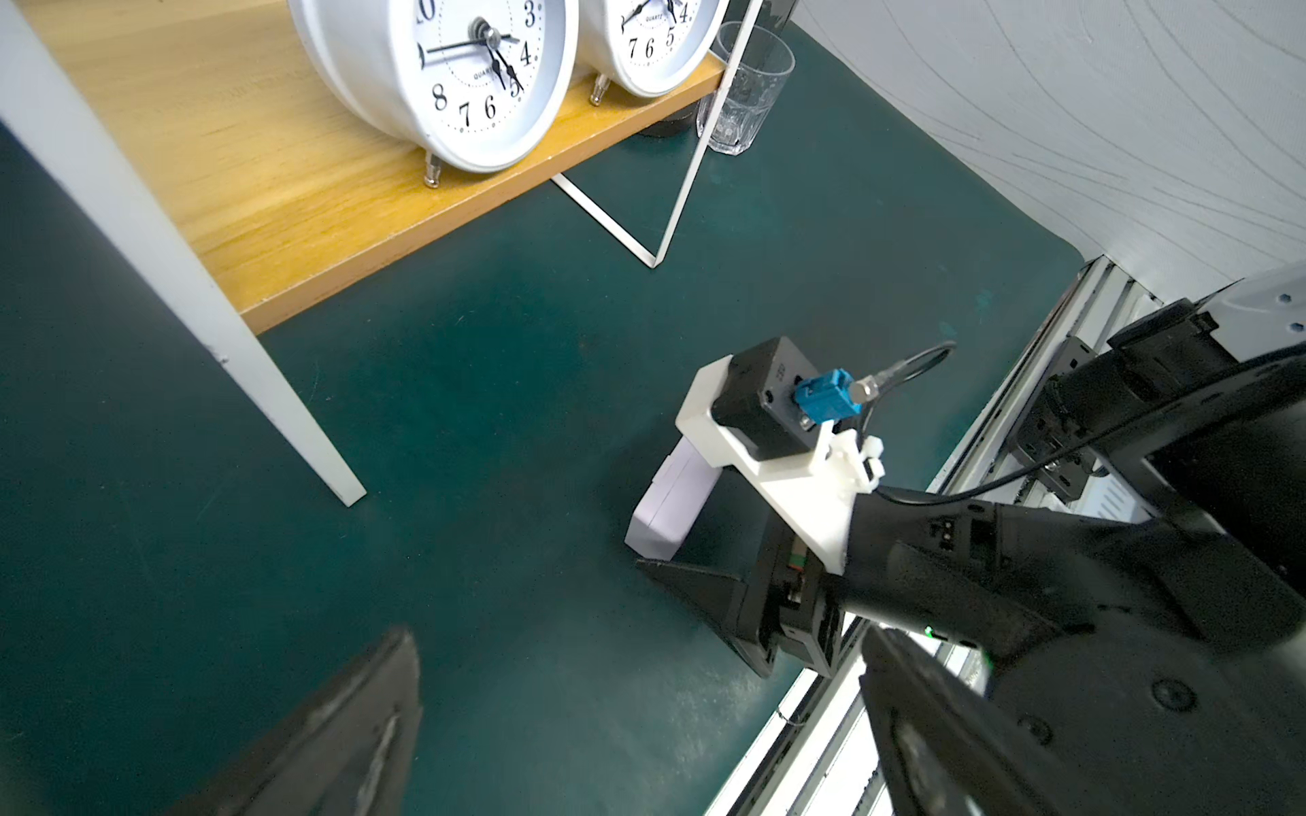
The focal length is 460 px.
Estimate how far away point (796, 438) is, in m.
0.15
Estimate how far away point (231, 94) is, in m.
0.17
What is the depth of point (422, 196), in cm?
17.5
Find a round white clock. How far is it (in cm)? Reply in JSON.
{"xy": [451, 72], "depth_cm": 15.1}
